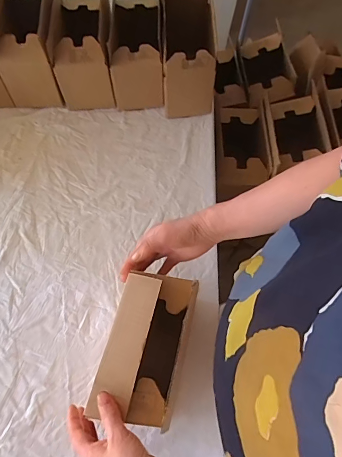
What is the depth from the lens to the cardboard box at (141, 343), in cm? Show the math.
Edge pixels: (157, 275), (127, 424)
True size across the view ≈ 22.6 cm
Apparent size = sqrt((157 - 127)^2 + (424 - 275)^2) = 152 px
Focal length ≈ 360 px
Distance from the camera = focal length * true size / apparent size = 360 * 22.6 / 152 = 53.5 cm
